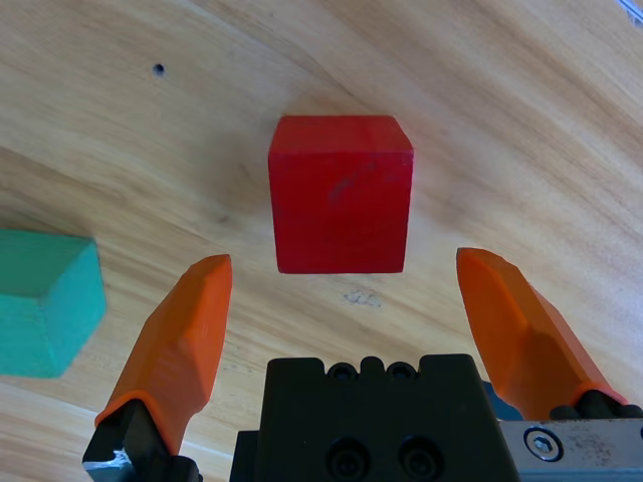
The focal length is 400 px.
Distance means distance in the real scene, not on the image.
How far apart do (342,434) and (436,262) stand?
119 mm

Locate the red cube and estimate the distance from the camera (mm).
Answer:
(341, 192), 111 mm

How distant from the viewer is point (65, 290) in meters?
0.148

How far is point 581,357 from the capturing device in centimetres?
8.7

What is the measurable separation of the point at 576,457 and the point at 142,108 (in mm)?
154

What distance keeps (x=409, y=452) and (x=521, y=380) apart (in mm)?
54

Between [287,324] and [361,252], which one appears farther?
[287,324]

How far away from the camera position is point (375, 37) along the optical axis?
128 millimetres

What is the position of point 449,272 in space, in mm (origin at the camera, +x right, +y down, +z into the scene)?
(57, 13, 175)

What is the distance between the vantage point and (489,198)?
0.157 m

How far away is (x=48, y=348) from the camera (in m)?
0.143

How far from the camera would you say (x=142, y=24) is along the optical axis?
0.414ft

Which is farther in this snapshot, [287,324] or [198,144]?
[287,324]

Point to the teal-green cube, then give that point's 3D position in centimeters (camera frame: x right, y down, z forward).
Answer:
(40, 299), at (-9.6, 1.9, 13.4)

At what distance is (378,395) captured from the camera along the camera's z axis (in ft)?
0.235

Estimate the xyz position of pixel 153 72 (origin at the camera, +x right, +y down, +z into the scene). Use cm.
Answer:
(-5.7, -5.8, 13.4)

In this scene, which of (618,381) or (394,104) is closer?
(394,104)

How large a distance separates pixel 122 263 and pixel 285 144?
0.105 meters

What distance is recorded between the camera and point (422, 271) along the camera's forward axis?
6.88 inches
